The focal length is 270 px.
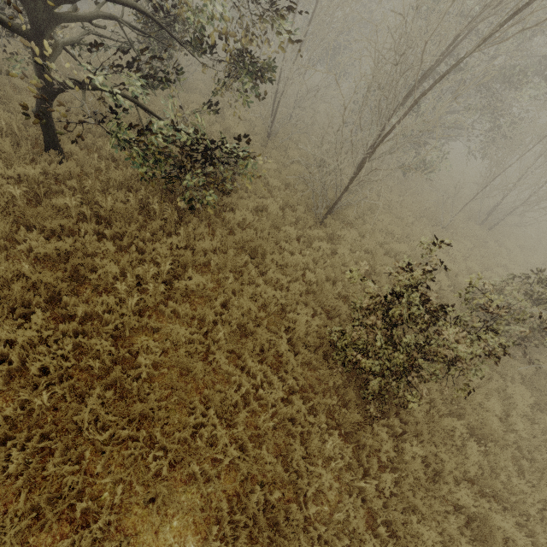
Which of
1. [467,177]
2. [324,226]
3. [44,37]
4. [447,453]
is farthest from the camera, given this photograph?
[467,177]

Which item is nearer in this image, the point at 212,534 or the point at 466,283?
the point at 212,534

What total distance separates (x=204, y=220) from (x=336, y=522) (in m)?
7.34

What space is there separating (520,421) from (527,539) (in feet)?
8.23

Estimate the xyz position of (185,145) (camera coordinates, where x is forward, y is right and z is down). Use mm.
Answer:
(6172, -1977, -2883)

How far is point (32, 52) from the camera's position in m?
5.94

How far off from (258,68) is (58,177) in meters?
5.78

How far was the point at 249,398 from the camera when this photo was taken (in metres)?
5.11

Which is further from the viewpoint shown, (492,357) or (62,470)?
(492,357)

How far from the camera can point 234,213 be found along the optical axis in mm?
8805

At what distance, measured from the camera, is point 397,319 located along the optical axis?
4582mm

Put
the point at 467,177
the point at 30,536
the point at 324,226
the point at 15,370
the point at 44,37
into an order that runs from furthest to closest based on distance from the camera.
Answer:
the point at 467,177, the point at 324,226, the point at 44,37, the point at 15,370, the point at 30,536

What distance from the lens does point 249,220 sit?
27.2ft

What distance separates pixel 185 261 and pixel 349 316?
4.43 metres

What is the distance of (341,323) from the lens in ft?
23.1

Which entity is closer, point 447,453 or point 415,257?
point 447,453

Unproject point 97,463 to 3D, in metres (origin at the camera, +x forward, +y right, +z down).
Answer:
(3.86, -2.48, 2.68)

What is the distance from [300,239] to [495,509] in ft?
25.2

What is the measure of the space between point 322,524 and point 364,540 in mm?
644

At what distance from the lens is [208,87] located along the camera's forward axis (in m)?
15.1

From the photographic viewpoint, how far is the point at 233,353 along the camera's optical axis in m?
5.77

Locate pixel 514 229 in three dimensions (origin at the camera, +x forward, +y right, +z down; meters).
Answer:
(17.83, 15.68, -2.87)

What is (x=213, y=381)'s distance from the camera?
17.2 ft
